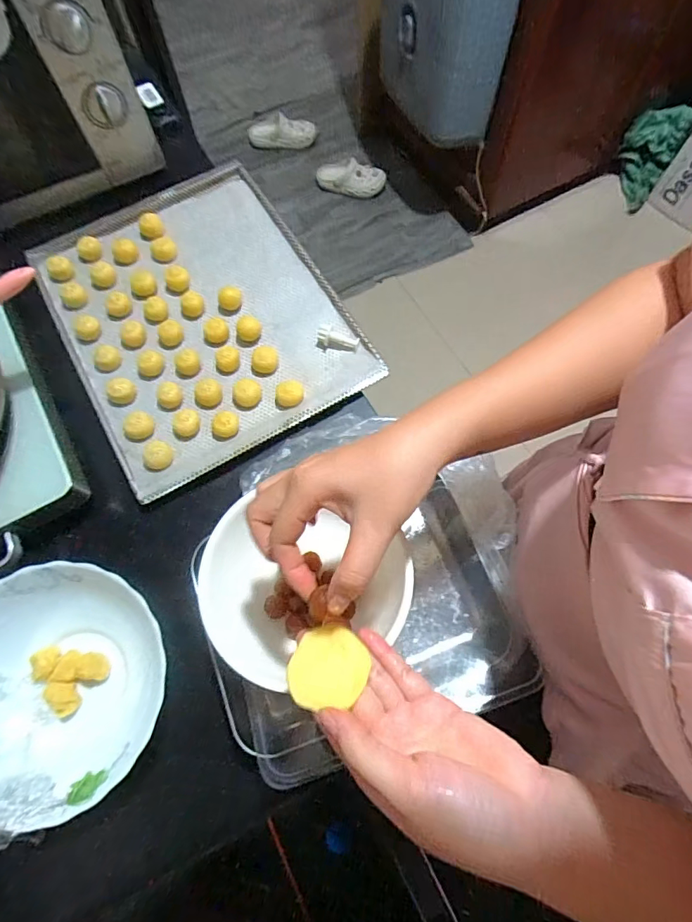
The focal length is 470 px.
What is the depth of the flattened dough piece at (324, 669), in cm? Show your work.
Endpoints: (329, 626), (329, 709)
True span ≈ 5.2 cm
Span in pixels = 709 - 626 = 83 px
Distance = focal length · true span / span in pixels = 470 · 5.2 / 83 = 29.4 cm
